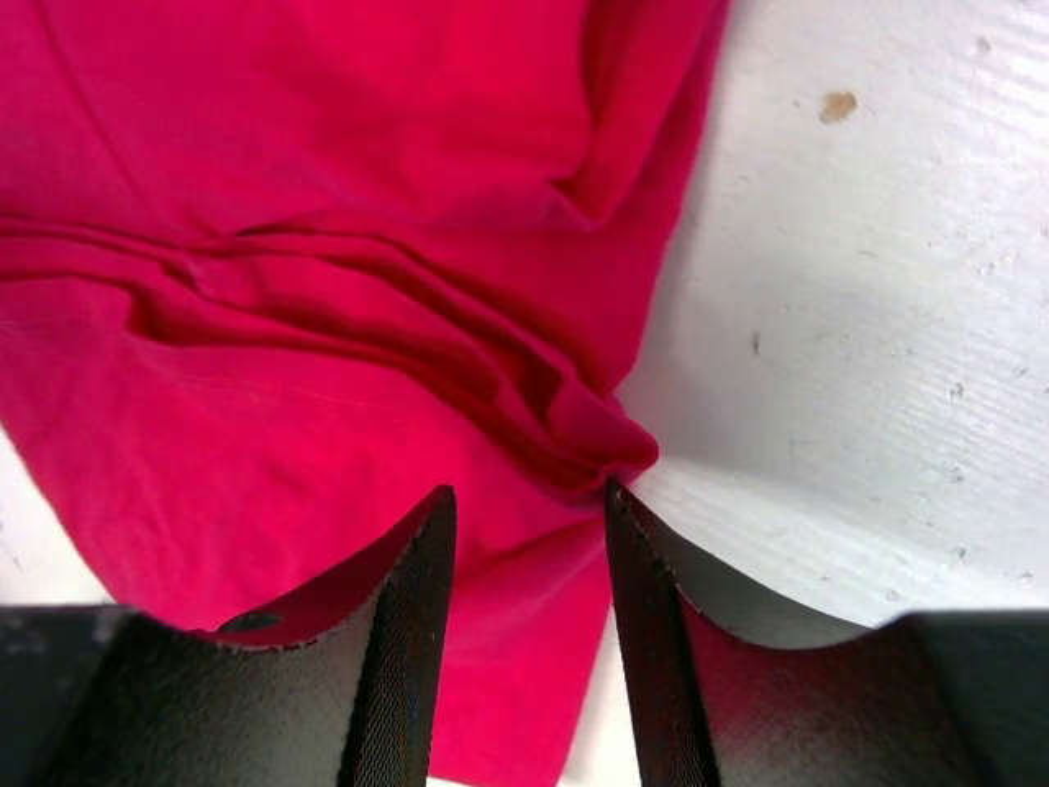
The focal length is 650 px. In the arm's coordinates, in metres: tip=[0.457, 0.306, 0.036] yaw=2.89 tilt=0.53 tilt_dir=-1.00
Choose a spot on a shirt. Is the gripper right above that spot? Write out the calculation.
Shirt: at (541, 412)
Where the gripper would land: (544, 463)
Error right in the picture ~ 0.000 m
Error up in the picture ~ 0.013 m
Picture right, in the arm's axes = (cos(yaw), sin(yaw)) = (cos(2.89), sin(2.89)) = (-0.969, 0.249)
Picture up, in the arm's axes = (-sin(yaw), cos(yaw)) = (-0.249, -0.969)
Move = error right * picture right + error up * picture up = 0.000 * (-0.969, 0.249) + 0.013 * (-0.249, -0.969) = (-0.003, -0.013) m
Target = tip + move = (0.457, 0.306) + (-0.003, -0.013) = (0.454, 0.293) m
Distance to move = sqrt((-0.003)**2 + (-0.013)**2) = 0.013 m
Lined up (within 0.02 m)? 0.013 < 0.02, so yes
